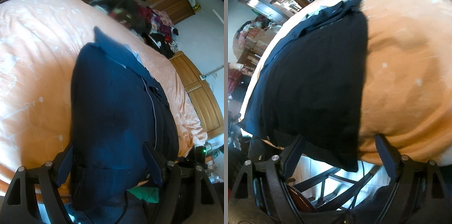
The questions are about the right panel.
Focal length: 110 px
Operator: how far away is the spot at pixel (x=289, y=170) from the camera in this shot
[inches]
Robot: 2.7 in
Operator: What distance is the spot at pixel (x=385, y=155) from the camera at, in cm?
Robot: 8.2 cm
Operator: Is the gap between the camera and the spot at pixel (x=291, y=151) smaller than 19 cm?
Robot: Yes
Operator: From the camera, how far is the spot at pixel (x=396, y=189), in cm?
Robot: 4.4 cm
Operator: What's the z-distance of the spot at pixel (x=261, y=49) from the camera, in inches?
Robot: 48.0 in
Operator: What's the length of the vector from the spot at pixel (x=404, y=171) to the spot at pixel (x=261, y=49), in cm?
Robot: 213.6 cm
